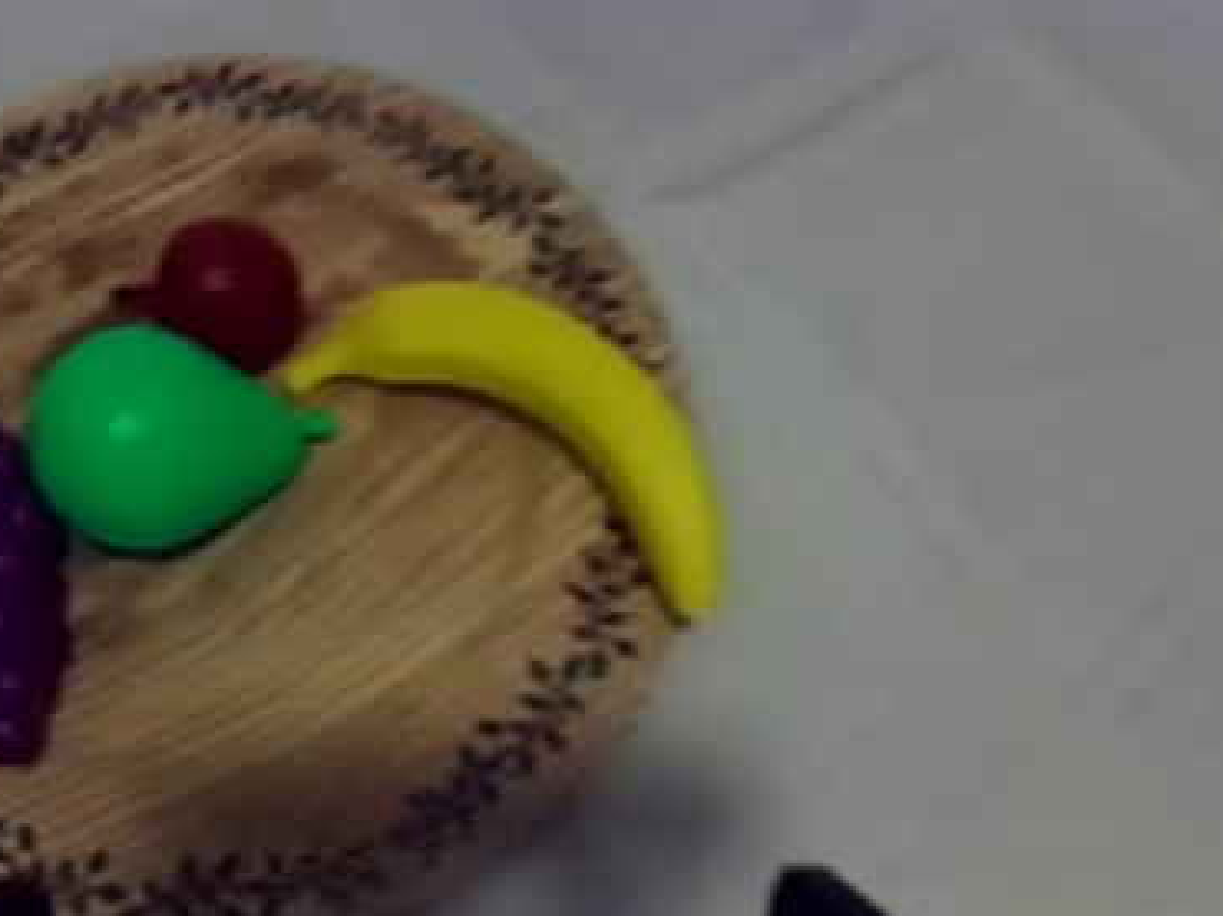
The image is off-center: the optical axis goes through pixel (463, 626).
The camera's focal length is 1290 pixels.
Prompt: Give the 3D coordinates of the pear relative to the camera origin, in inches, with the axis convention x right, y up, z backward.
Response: (-3.3, 2.1, -13.6)

